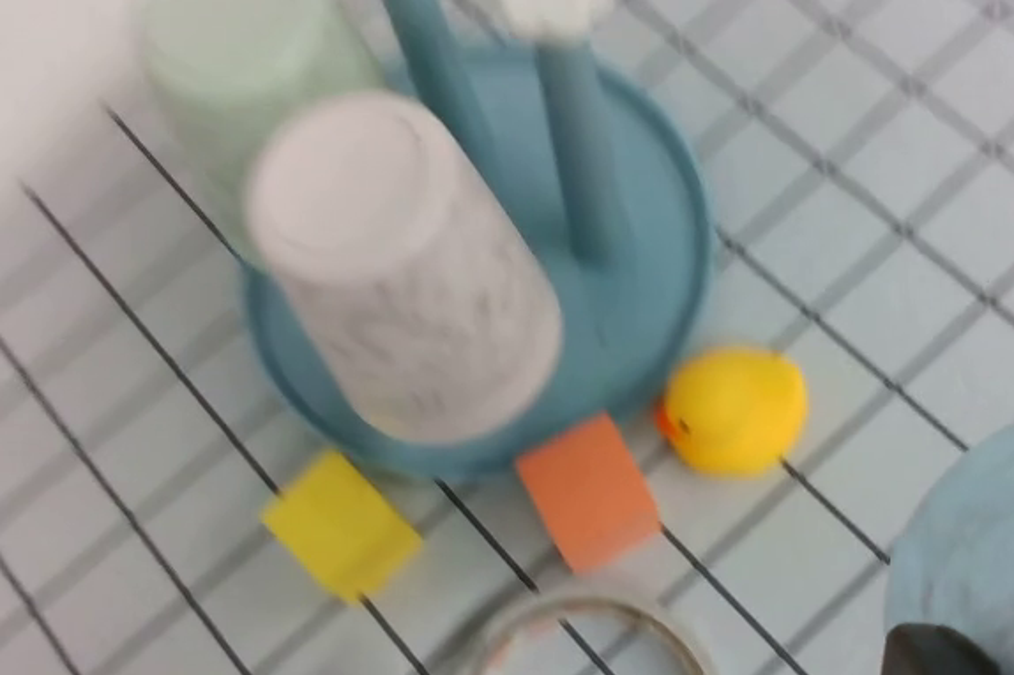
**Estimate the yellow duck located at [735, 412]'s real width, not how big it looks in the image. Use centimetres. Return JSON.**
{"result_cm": 5.1}

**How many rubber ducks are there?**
Just one

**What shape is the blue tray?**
Round

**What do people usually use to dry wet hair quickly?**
A hair dryer

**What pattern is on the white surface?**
It has a grid of dark lines.

